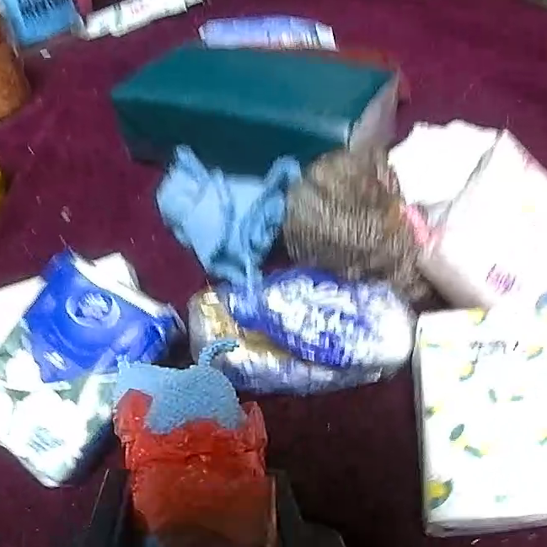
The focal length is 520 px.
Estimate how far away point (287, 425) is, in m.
0.19
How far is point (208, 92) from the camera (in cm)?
25.3
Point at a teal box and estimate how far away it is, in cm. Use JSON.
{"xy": [249, 106], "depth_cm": 23.8}
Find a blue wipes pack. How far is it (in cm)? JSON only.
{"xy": [98, 321], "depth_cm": 18.2}
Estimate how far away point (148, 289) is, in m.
0.24
